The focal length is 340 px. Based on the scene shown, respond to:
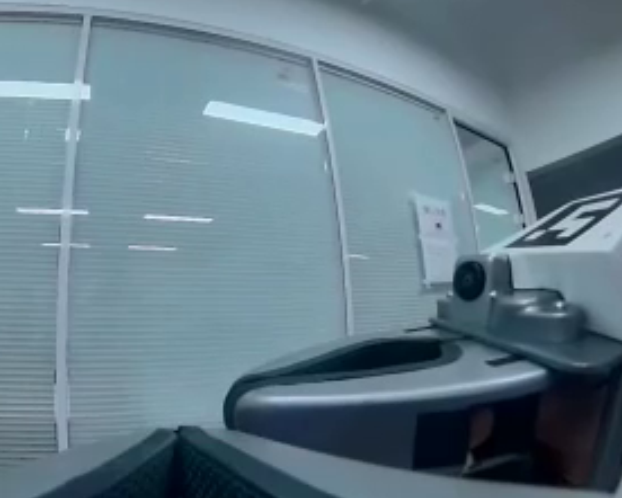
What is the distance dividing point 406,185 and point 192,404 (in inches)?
55.86

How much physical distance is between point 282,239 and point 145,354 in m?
0.65

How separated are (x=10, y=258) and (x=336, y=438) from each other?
1076 millimetres

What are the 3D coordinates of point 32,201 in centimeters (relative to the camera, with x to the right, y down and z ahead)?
(-83.3, -15.8, 79.8)

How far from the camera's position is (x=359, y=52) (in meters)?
1.86

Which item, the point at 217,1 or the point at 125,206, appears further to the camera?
the point at 217,1

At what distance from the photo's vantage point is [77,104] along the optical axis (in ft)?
3.07

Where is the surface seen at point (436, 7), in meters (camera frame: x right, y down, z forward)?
(1.002, -1.651, 2.265)

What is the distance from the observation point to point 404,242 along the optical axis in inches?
67.02

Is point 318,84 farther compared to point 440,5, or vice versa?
point 440,5

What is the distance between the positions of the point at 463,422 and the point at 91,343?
1.03m

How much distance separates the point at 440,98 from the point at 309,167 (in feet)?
4.32

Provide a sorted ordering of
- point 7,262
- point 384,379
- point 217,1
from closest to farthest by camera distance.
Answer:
point 384,379 < point 7,262 < point 217,1

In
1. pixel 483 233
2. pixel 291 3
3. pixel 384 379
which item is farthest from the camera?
pixel 483 233

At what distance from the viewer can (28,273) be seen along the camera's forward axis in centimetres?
75.7

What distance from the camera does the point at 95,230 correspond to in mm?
906

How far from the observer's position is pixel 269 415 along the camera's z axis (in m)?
0.11

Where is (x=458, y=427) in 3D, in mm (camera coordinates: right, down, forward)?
(49, 53, 104)

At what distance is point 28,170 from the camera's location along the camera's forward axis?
2.632ft

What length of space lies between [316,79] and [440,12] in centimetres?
148.0

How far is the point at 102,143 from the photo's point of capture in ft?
3.17

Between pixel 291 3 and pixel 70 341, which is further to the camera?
pixel 291 3

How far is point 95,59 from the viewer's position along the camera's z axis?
1003 mm
